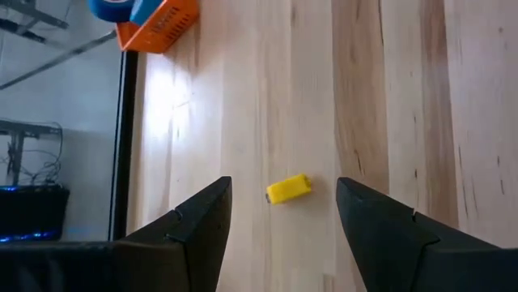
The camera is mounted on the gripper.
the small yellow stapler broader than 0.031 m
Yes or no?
no
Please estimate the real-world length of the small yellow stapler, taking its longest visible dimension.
0.042 m
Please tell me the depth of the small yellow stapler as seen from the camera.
0.235 m
